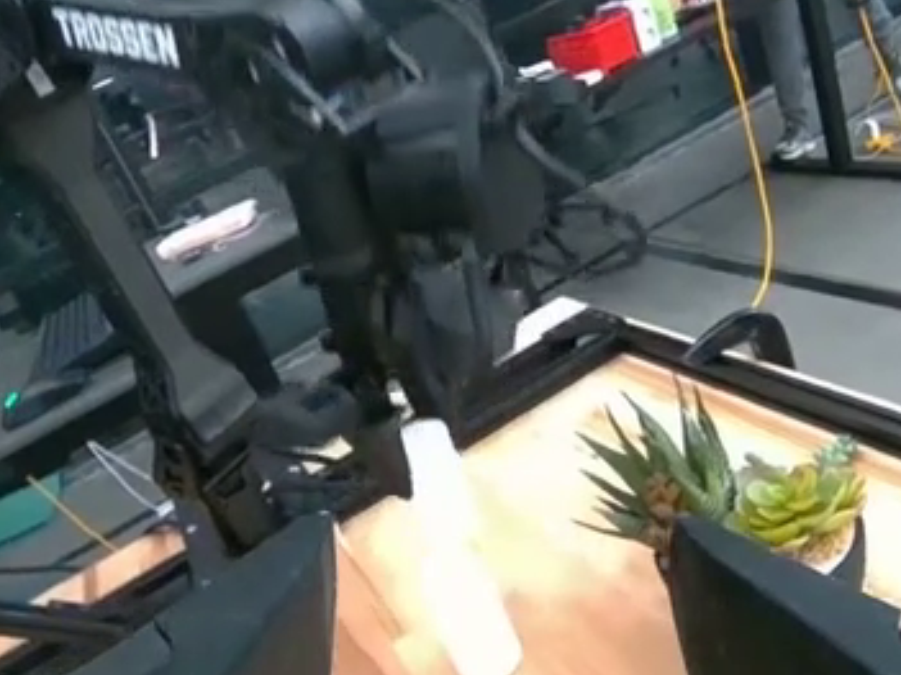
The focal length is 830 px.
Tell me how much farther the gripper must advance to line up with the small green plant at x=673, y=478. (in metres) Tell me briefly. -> About 0.276 m, forward only.
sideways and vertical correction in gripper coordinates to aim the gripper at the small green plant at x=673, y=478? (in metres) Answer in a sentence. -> Go 0.105 m right and 0.124 m down.
